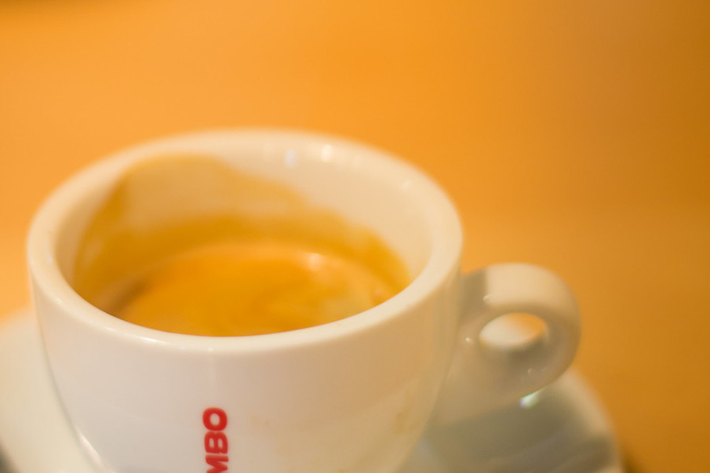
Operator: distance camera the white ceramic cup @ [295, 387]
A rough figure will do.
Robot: 22 centimeters
